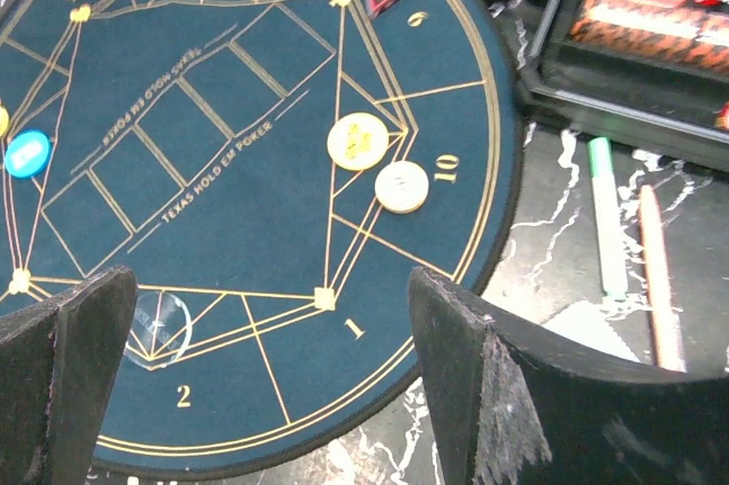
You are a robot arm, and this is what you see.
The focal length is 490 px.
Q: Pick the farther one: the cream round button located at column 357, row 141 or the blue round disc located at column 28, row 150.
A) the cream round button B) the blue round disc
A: B
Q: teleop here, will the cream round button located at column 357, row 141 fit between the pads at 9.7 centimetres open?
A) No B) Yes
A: B
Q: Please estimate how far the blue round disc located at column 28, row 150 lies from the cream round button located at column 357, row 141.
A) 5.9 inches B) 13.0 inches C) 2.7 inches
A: B
